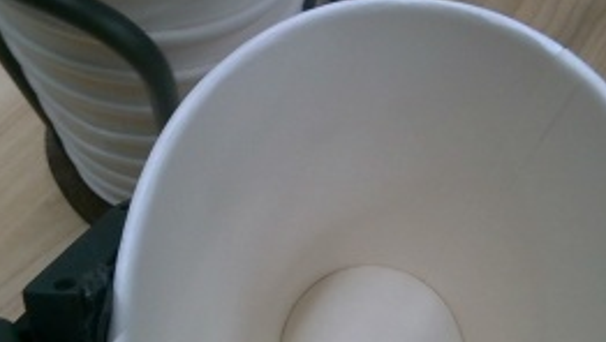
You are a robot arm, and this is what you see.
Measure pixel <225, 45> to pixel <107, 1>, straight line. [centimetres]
3.0
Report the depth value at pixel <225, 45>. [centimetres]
12.4
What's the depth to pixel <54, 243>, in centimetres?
20.1
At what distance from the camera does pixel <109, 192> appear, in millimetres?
187
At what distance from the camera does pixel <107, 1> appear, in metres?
0.102
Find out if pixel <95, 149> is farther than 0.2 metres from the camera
no
